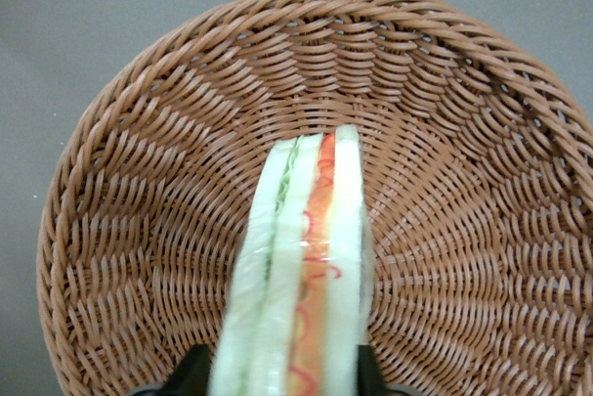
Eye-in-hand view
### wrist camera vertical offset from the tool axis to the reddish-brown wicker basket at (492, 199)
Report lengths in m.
up: 0.065 m

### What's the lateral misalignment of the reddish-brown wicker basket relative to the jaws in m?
right: 0.117 m

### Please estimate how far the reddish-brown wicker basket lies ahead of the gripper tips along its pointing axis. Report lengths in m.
0.067 m

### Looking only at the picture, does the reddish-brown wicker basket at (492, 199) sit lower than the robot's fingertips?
no

